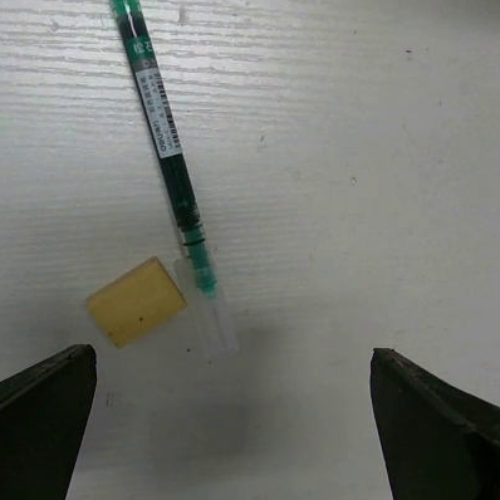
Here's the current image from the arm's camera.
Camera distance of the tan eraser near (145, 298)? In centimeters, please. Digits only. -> 18.9
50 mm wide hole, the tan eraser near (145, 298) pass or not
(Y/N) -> Y
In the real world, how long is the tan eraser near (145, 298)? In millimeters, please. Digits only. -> 33
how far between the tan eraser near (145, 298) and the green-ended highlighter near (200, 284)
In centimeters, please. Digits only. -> 2.3
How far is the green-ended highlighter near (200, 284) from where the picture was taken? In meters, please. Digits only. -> 0.197
